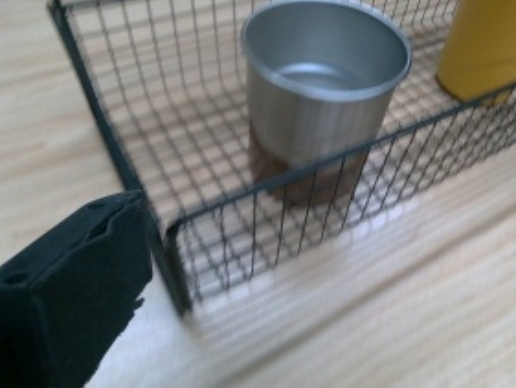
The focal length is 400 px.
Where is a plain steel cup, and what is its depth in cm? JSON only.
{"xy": [325, 48], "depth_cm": 22.5}
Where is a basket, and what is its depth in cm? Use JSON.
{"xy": [180, 85], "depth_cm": 27.8}
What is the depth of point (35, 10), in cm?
31.6
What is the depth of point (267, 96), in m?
0.171
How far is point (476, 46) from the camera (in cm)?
26.3
